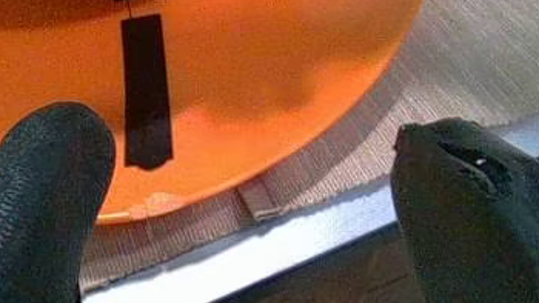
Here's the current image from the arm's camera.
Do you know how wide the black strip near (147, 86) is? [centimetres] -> Approximately 1.6 centimetres
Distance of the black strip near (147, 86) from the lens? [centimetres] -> Approximately 24.0 centimetres
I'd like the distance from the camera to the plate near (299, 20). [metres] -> Approximately 0.250 metres
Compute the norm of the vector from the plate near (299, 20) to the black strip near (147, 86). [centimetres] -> Approximately 6.6 centimetres
